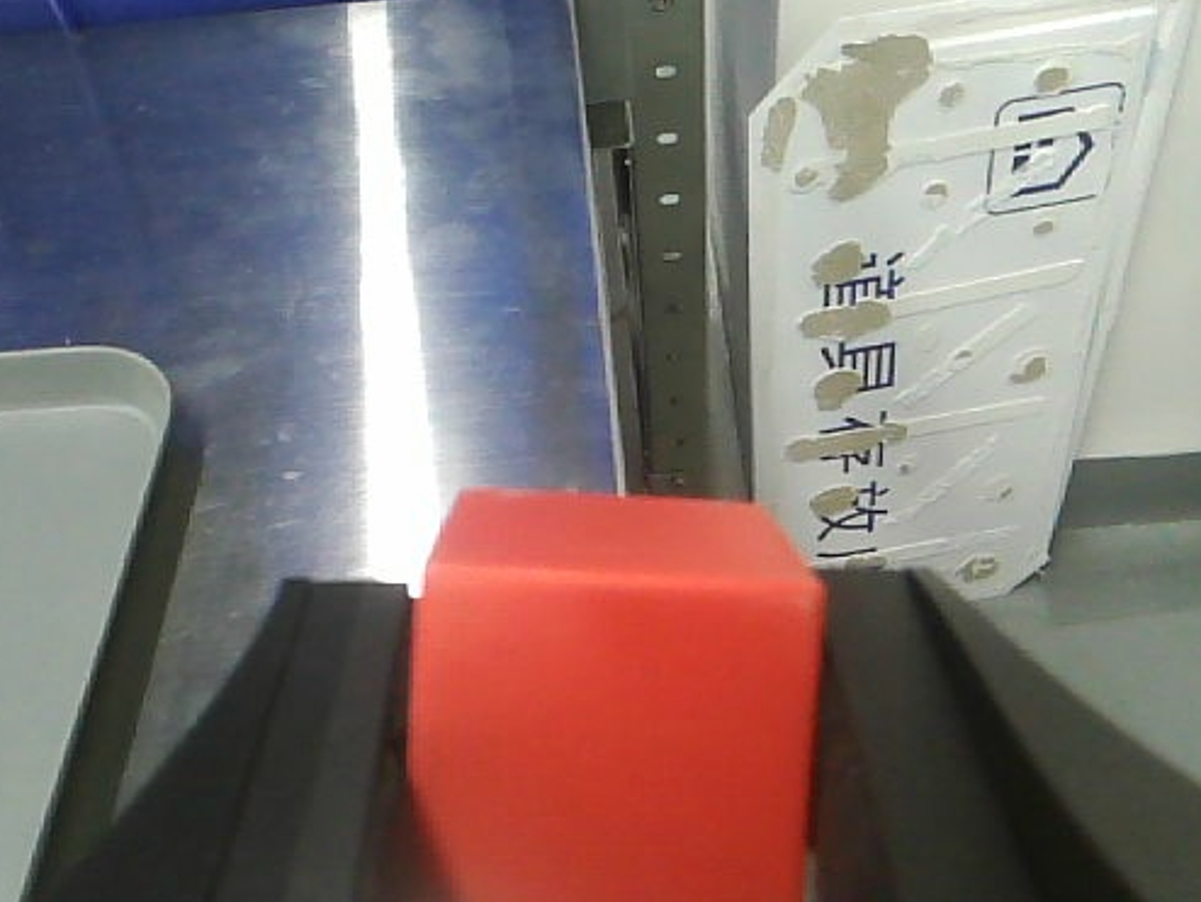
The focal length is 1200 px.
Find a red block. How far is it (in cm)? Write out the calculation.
Position in the image: (618, 650)
Endpoints: (412, 719), (811, 733)
Size in pixels = sqrt((811 - 412)^2 + (733 - 719)^2) = 399 px
True size ≈ 3.1 cm
Distance = focal length * true size / size in pixels = 1200 * 3.1 / 399 = 9.3 cm
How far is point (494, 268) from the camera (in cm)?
40.5
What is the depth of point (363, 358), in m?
0.377
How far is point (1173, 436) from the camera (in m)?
1.115
